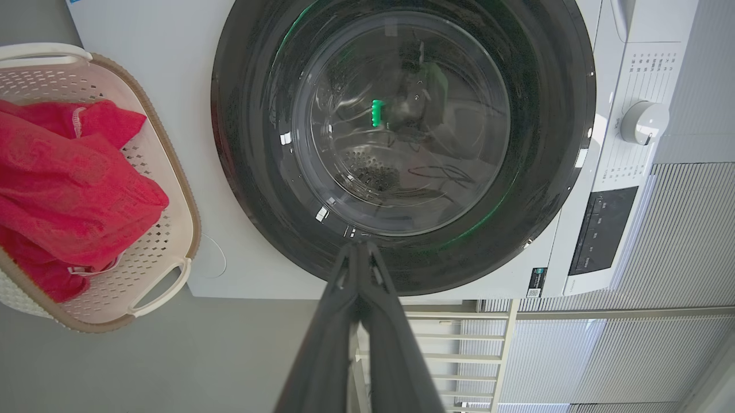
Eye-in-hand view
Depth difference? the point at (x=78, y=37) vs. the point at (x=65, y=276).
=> 60 mm
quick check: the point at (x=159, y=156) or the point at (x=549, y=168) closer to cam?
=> The point at (x=549, y=168)
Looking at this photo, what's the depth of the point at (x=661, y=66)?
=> 298 mm
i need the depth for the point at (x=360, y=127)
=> 376 mm
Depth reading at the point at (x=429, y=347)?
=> 1289 mm
